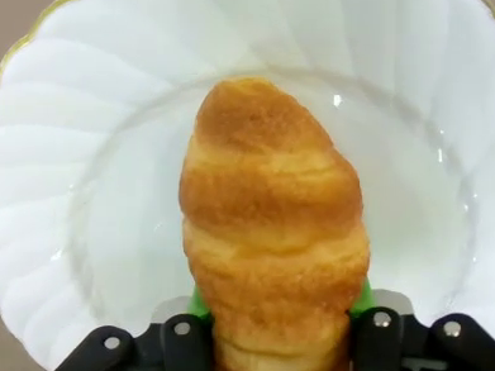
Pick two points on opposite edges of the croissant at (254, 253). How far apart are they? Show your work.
Real size: about 4.4 cm
Edges: (188, 263), (367, 237)
Size in the image = sqrt((367 - 188)^2 + (263 - 237)^2) = 181 px
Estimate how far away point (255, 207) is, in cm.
9.9
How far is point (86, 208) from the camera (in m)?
0.138
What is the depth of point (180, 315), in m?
0.102
